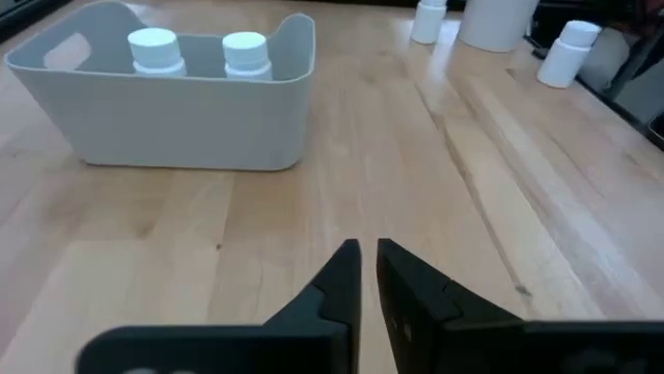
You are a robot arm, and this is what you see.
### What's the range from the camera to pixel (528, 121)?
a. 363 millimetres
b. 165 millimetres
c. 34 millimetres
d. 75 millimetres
a.

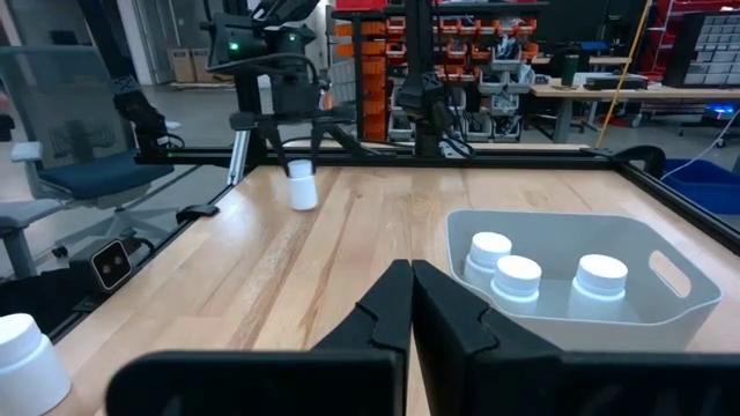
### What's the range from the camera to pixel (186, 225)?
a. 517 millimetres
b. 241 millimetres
a.

